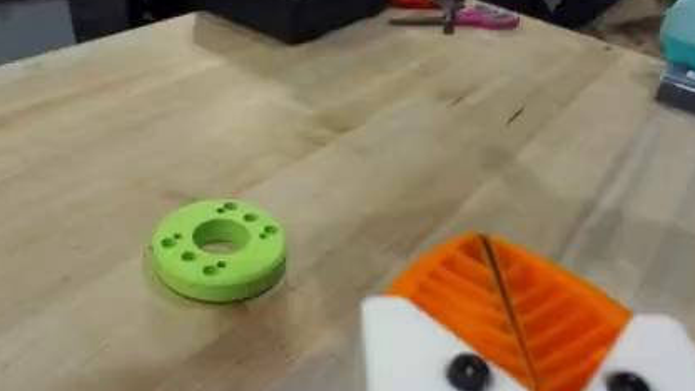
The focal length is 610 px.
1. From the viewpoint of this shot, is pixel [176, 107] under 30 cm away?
Nope.
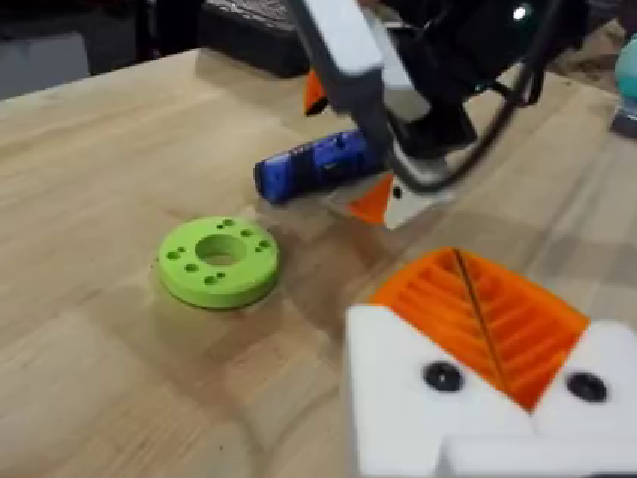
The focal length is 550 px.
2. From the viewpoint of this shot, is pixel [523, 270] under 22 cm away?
Nope.
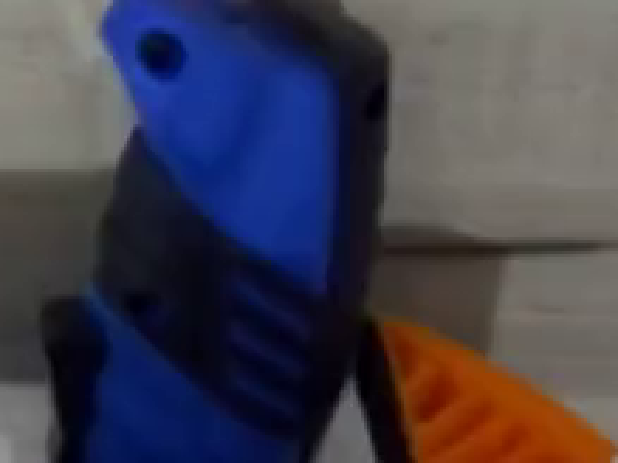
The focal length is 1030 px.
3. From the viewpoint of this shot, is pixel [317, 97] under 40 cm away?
Yep.
